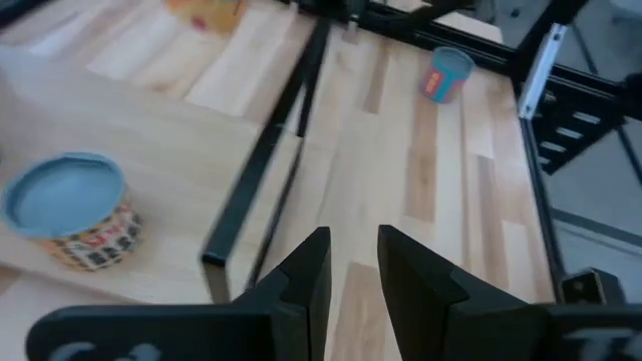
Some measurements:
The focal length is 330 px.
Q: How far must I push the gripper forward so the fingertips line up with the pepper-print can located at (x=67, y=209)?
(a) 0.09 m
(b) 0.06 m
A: (a)
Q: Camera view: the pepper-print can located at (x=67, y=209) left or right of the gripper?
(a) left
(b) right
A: (a)
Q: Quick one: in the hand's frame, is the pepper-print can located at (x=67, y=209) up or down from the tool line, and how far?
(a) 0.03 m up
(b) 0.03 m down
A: (b)
